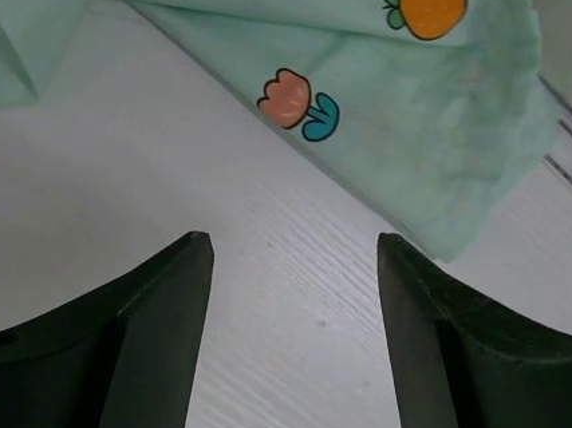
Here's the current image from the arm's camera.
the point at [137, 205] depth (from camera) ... 23.1 cm.
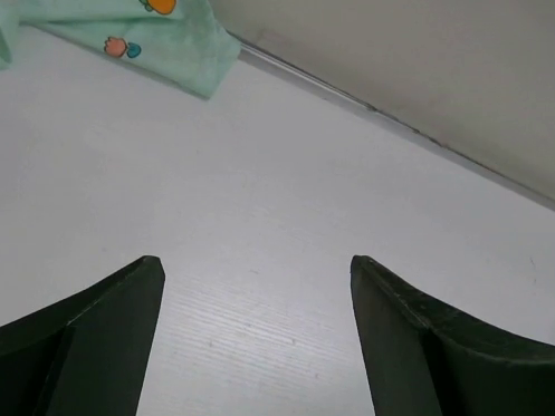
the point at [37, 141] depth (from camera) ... 41.2 cm.
